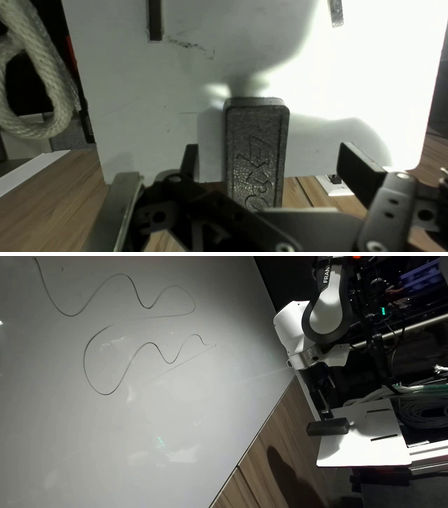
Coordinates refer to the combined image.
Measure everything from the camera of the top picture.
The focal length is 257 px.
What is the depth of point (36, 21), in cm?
21.4
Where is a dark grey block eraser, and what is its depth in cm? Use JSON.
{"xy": [257, 140], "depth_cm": 21.8}
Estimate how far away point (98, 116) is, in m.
0.232
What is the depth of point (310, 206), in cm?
62.9
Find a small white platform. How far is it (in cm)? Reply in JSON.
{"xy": [140, 97], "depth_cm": 22.6}
